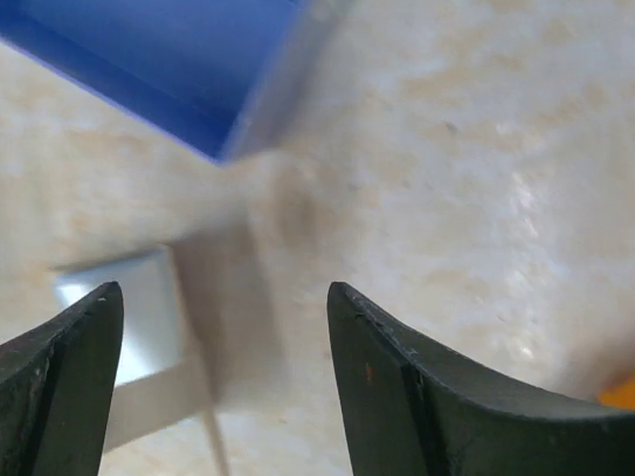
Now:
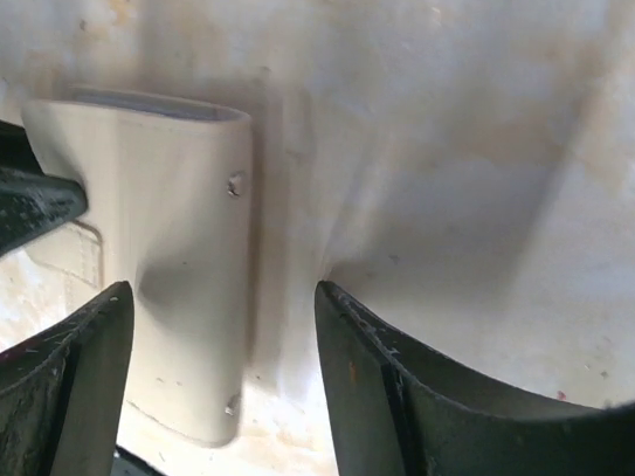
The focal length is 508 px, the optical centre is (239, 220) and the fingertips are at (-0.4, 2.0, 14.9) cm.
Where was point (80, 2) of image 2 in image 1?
[55, 229]
